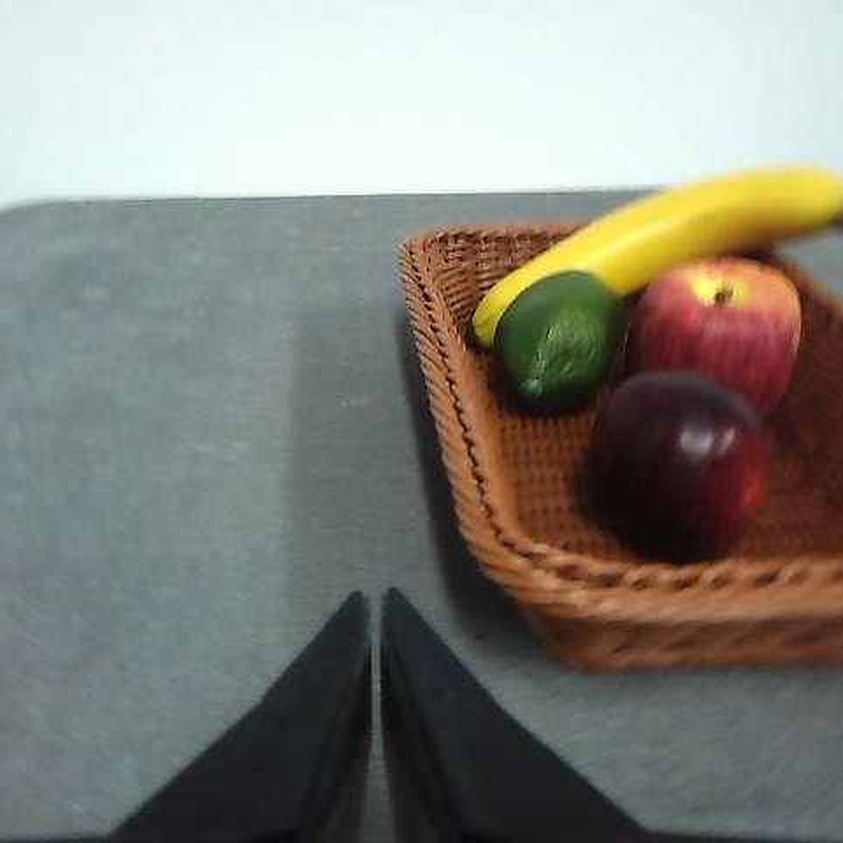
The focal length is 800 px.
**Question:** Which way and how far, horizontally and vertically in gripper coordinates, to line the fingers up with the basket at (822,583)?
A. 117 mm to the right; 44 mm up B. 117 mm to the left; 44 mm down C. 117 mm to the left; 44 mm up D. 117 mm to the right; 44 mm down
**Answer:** D. 117 mm to the right; 44 mm down

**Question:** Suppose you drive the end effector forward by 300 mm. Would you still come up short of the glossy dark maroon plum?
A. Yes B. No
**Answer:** B. No

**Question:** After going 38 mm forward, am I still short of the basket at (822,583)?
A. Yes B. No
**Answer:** A. Yes

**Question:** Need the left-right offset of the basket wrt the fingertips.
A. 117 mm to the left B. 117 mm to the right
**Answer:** B. 117 mm to the right

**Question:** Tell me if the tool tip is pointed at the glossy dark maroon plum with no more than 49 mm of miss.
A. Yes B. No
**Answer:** B. No

